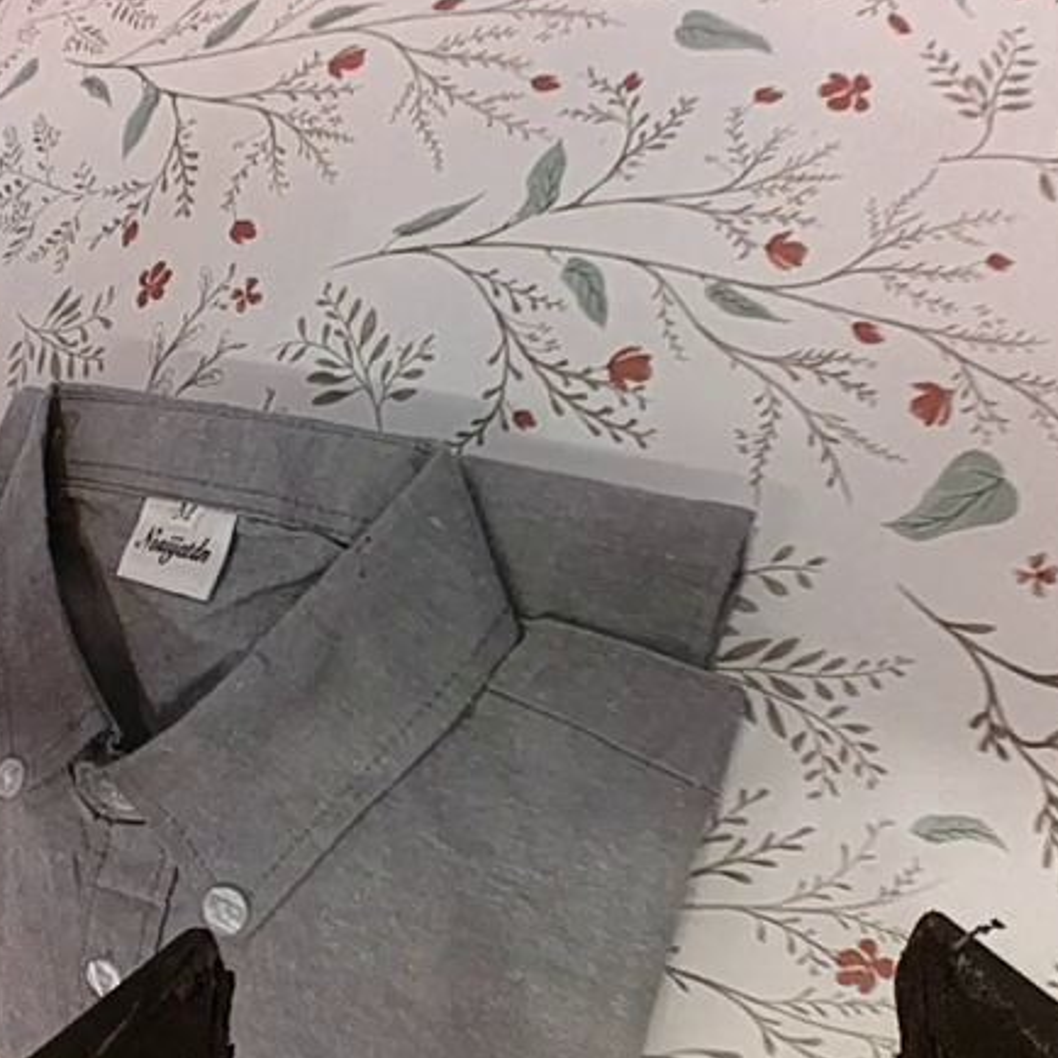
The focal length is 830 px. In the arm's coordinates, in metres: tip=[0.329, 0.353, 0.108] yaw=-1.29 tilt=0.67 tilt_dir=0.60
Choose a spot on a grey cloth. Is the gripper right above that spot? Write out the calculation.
Grey cloth: pixel (420, 761)
Where the gripper would land: (652, 864)
Gap right in the picture ≈ -0.052 m
Gap up in the picture ≈ 0.022 m
Picture right, in the arm's axes = (cos(yaw), sin(yaw)) = (cos(-1.29), sin(-1.29)) = (0.277, -0.961)
Picture up, in the arm's axes = (-sin(yaw), cos(yaw)) = (0.961, 0.277)
Move = gap right × picture right + gap up × picture up = -0.052 × (0.277, -0.961) + 0.022 × (0.961, 0.277) = (0.007, 0.056) m
Goal = tip + move = (0.329, 0.353) + (0.007, 0.056) = (0.336, 0.409) m
Length of the move = √(0.007² + 0.056²) = 0.056 m
Lined up (within 0.02 m)? 0.056 ≥ 0.02, so no
